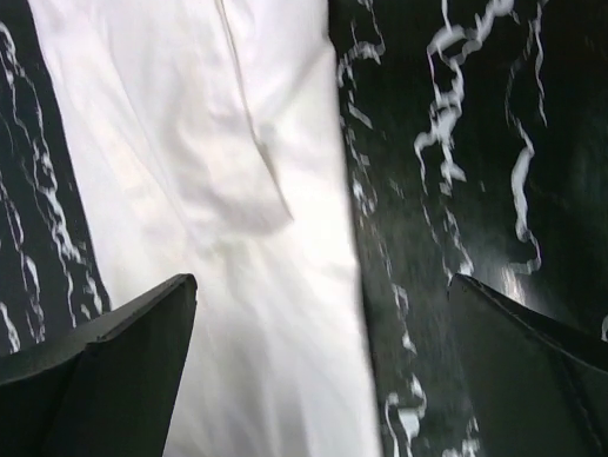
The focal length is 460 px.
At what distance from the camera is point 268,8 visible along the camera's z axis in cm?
27.0

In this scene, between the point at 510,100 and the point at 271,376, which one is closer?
the point at 510,100

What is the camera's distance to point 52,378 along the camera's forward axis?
2.98 inches

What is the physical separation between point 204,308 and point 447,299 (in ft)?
0.587

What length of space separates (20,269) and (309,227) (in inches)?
11.70

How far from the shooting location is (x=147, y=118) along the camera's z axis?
0.327 m

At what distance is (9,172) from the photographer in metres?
0.400

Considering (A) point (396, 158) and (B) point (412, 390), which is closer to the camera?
(A) point (396, 158)

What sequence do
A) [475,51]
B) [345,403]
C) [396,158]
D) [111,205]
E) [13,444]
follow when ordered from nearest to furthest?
[13,444]
[475,51]
[396,158]
[345,403]
[111,205]

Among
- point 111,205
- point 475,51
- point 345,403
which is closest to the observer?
point 475,51

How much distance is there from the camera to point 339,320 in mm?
309

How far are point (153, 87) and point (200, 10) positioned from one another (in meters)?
0.063

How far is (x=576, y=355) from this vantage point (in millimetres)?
81

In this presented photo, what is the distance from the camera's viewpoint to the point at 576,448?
0.073 metres

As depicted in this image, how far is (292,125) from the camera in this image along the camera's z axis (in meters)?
0.282

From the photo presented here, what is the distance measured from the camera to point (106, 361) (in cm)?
9.2

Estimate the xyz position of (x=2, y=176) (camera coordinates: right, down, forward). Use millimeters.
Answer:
(-259, -45, 404)

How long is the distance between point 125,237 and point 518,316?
0.322m

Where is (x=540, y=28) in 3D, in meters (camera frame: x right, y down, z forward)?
(0.119, -0.100, 0.223)

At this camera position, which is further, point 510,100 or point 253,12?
point 253,12

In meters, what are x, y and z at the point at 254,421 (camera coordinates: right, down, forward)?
(-0.039, 0.151, 0.364)

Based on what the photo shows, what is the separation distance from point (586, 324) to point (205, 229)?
0.248 meters

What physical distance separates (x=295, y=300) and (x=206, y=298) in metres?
0.074
